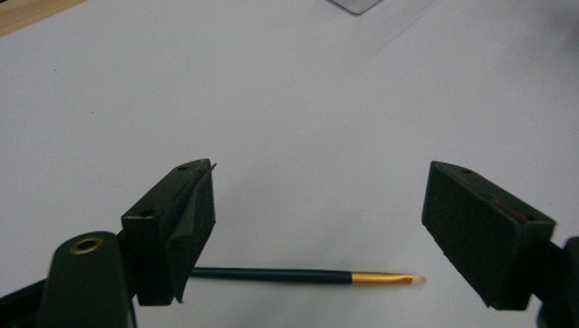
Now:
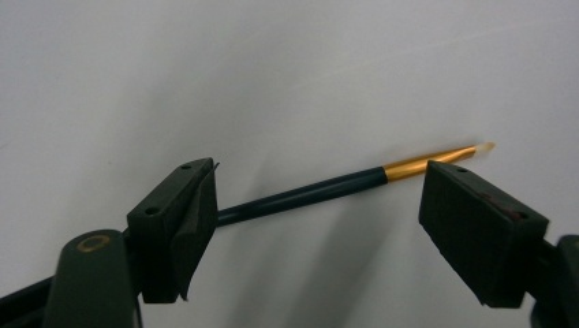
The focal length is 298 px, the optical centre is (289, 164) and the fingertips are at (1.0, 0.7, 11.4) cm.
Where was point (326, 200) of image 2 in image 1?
[301, 284]
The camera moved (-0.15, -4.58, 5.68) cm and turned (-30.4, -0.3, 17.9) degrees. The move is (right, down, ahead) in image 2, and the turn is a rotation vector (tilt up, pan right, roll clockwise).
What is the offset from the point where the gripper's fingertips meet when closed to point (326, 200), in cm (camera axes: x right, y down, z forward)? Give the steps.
In image 1: (301, 284)
Lens distortion: small
Without the rotation = (301, 284) rotated by (30.4, 0.3, -17.9) degrees = (312, 113)
Parallax in y = 113 − 200 = -87 px
Pixels from centre = 113 − 164 = -51 px
Depth = (focal length × move down − pixels from centre × move ahead) ÷ parallax = (298 × (-4.58) − (-51) × 5.68) ÷ (-87) = (-1364.84 − (-289.68)) ÷ (-87) = -1075.16 ÷ (-87) = 12.4 cm
Right of the camera = (x − centre x) × depth ÷ focal length = (326 − 289) × 12.4 ÷ 298 = 1.5 cm
Down from the camera = (y − centre y) × depth ÷ focal length = (200 − 164) × 12.4 ÷ 298 = 1.5 cm
From the fingertips = (right, down, depth) − fingertips = (1.5, 1.5, 12.4) − (1.0, 0.7, 11.4) = (0.5, 0.8, 1.0) cm
Is that point where the fingertips would close? maybe
